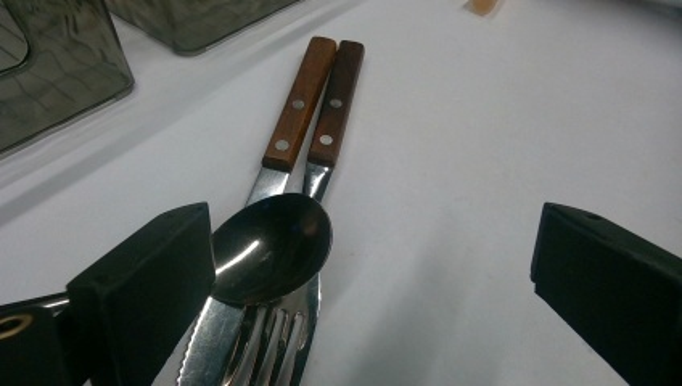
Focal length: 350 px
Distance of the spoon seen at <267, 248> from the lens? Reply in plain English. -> About 11.8 centimeters from the camera.
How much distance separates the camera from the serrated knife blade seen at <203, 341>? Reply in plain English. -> The camera is 10.8 centimeters from the serrated knife blade seen at <203, 341>.
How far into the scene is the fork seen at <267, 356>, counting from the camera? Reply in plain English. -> It's 10.7 centimeters away.
